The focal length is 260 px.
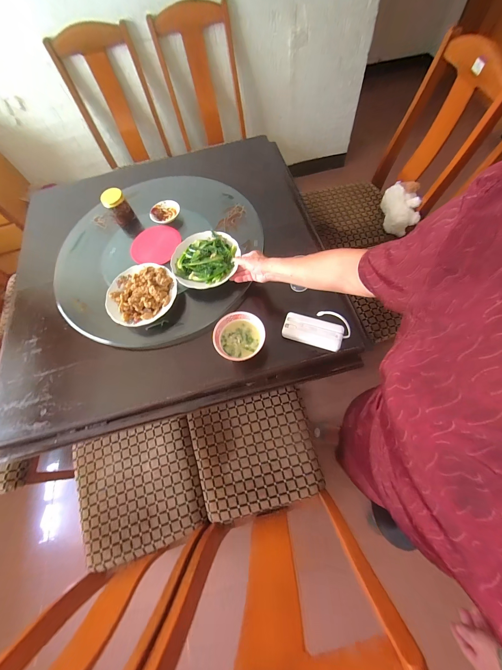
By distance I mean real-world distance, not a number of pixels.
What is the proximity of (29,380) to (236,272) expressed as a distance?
2.165ft

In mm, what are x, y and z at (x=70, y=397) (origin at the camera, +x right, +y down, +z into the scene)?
(-481, 165, 723)

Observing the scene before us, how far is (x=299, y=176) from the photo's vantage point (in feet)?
8.01

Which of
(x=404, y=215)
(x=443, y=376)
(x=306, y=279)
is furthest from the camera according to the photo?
(x=404, y=215)

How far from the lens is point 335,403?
1.40m

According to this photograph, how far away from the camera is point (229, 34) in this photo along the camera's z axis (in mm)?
1746

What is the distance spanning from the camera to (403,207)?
113.2 centimetres

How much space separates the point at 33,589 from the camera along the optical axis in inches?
68.03

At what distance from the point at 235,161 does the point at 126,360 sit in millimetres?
1053

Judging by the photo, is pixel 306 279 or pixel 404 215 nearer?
pixel 306 279

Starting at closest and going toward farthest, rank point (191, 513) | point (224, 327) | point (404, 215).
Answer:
point (224, 327)
point (191, 513)
point (404, 215)

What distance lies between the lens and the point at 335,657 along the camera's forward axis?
351mm

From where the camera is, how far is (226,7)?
161.1 cm

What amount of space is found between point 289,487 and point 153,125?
2459 mm

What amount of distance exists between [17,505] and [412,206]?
10.079 ft

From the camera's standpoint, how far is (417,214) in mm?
1128

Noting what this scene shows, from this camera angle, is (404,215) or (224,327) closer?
(224,327)

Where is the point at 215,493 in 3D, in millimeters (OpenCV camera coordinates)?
(-113, 507, 878)

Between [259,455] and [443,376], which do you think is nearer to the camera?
[443,376]

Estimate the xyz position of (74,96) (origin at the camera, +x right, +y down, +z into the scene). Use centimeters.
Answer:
(-117.7, -160.0, 170.9)

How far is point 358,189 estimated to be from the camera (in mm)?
1411

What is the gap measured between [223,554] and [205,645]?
0.28 meters

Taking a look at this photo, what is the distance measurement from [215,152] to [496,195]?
1.33m
